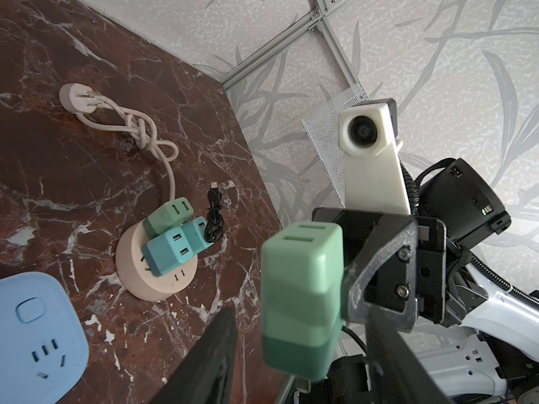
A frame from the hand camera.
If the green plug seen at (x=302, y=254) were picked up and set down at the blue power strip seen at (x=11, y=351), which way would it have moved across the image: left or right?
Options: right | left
left
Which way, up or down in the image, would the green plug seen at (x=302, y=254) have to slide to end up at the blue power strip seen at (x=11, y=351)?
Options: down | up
down
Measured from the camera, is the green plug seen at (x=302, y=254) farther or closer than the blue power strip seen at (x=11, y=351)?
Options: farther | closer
closer
